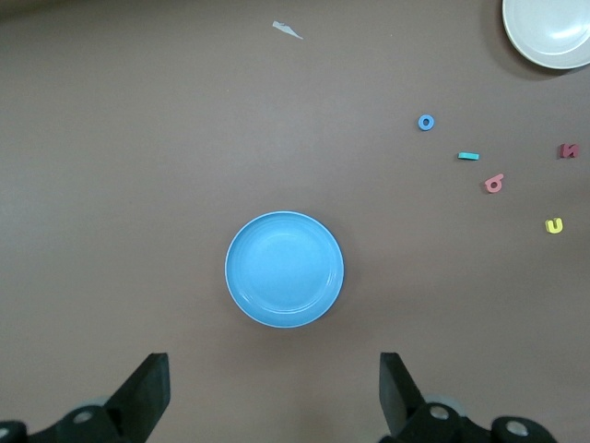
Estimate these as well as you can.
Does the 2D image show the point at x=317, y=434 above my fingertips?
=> no
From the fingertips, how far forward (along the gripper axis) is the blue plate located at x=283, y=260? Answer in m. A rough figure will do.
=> 0.45 m
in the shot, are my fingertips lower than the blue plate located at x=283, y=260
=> yes
